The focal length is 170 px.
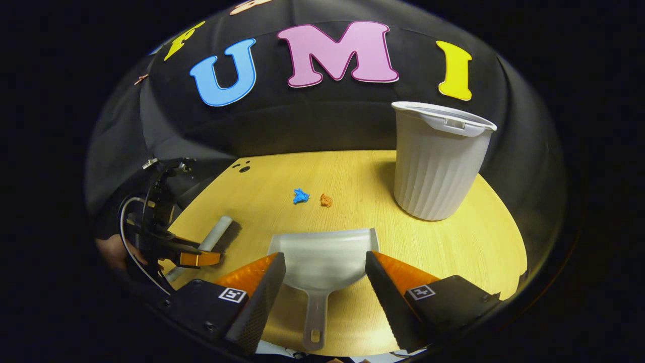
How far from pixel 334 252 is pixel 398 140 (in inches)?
10.87

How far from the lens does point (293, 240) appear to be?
1.007 ft

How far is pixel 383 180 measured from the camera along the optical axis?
0.450 metres

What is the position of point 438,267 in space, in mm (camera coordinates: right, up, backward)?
(211, -172, -201)

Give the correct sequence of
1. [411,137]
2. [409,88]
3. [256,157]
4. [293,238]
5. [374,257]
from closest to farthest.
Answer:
[374,257]
[411,137]
[293,238]
[409,88]
[256,157]

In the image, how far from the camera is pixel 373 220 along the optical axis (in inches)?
13.07

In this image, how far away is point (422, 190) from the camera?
265mm

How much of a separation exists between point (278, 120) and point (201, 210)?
18.96 inches

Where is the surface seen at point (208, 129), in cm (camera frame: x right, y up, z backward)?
(-55.7, 30.9, -58.7)

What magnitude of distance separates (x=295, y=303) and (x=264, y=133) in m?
0.663

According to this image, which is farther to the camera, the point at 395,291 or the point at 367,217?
the point at 367,217

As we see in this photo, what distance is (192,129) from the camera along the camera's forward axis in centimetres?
57.7

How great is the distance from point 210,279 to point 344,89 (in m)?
0.717

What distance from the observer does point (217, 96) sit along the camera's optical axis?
1.486 ft

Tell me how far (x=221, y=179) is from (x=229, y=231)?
0.359 metres

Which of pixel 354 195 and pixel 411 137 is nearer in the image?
pixel 411 137

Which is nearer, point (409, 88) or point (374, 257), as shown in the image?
point (374, 257)

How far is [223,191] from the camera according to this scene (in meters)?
0.514

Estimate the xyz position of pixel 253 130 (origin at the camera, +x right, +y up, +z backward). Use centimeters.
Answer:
(-29.7, 26.7, -60.4)

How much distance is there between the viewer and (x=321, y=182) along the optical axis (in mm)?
478

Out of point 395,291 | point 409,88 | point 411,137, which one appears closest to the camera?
point 395,291

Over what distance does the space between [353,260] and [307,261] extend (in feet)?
0.280

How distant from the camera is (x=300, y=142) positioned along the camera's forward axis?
64.2 centimetres
